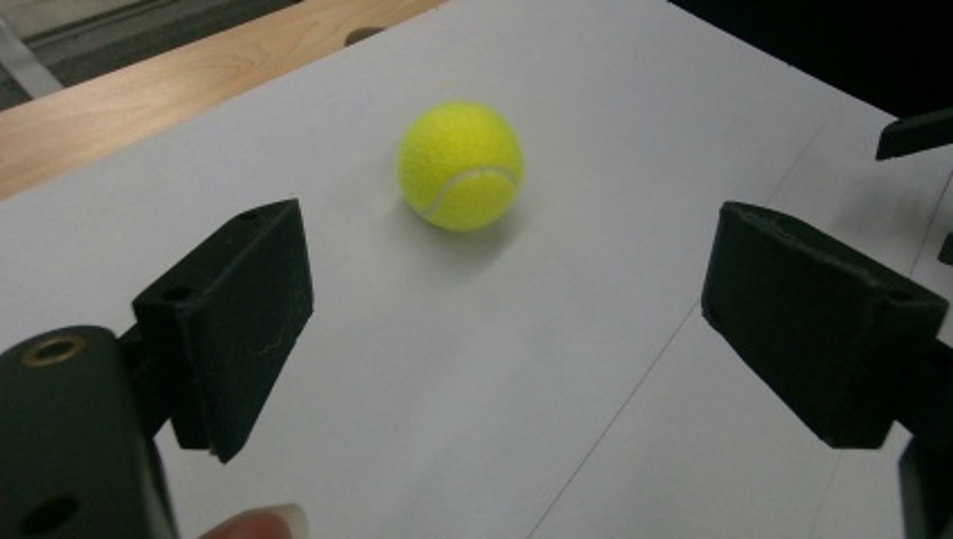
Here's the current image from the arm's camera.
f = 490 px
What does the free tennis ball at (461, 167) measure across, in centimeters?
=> ~6.2 centimeters
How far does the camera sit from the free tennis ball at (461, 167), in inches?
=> ~9.0 inches
